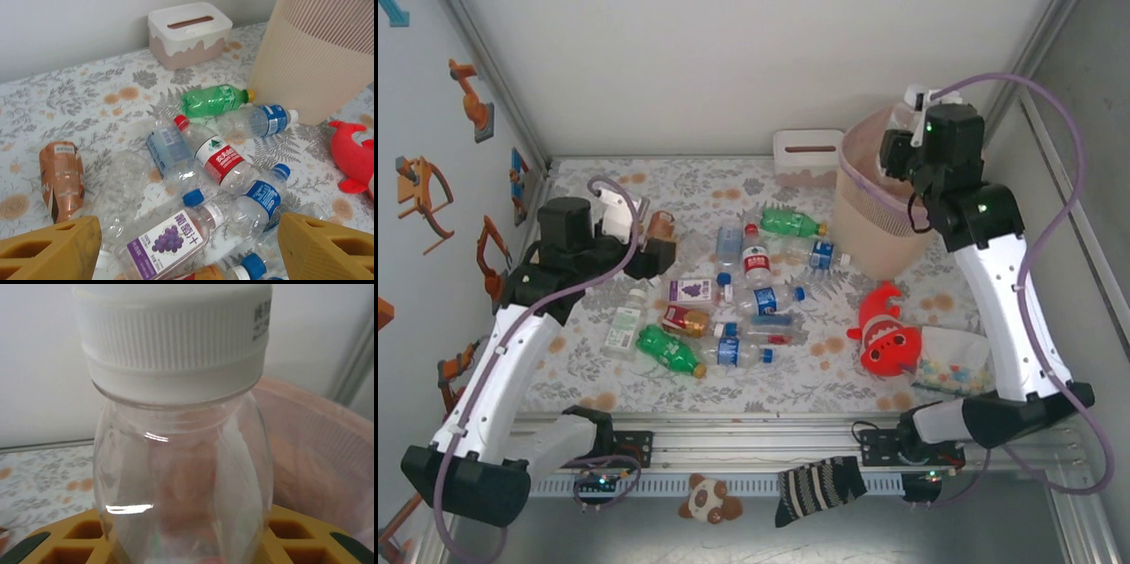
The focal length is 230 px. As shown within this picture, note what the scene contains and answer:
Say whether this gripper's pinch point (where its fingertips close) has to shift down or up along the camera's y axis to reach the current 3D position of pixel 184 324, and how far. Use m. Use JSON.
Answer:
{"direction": "up", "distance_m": 0.054}

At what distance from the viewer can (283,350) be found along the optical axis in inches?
20.63

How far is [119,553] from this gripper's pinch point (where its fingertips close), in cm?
3.7

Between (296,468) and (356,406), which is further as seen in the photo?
(356,406)

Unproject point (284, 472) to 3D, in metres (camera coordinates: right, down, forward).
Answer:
(0.172, 0.088, 0.408)

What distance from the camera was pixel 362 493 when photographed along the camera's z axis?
0.936 ft

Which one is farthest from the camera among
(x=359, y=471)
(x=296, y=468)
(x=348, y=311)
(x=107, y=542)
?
(x=348, y=311)

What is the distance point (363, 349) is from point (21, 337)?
72.9 centimetres

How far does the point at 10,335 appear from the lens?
0.47 metres

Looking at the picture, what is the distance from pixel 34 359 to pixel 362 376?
0.75m

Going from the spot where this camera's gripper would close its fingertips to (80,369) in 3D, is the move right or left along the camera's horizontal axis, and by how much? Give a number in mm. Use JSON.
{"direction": "left", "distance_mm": 251}

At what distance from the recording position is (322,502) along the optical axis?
1.189 ft

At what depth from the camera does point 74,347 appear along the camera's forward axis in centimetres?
49.1

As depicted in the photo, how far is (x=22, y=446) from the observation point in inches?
29.27

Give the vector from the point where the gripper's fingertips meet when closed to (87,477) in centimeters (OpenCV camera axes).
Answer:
(-26.4, 10.8, 50.9)

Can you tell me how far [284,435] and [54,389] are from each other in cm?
54.2

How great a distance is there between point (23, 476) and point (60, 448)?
0.378 feet

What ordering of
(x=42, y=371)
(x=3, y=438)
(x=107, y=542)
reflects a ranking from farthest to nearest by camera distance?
(x=3, y=438), (x=42, y=371), (x=107, y=542)

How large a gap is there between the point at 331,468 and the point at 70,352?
21.22 inches

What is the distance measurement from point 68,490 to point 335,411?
602mm

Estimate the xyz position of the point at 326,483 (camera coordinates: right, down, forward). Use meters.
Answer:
(0.207, 0.090, 0.341)

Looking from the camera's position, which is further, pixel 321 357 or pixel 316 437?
pixel 321 357

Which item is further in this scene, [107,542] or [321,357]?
[321,357]

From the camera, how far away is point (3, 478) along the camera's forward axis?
24.91 inches

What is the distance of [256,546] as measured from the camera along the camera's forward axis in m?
0.06

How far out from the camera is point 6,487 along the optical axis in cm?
61.2

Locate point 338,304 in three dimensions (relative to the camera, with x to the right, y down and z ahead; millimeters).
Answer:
(296, -234, 447)
